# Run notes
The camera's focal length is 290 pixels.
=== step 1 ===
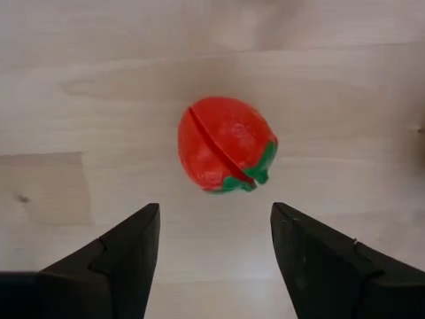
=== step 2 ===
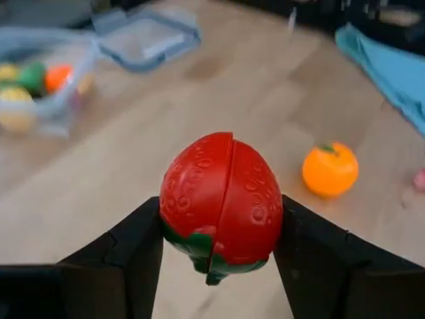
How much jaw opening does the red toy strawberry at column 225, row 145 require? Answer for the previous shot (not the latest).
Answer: Approximately 4.2 cm.
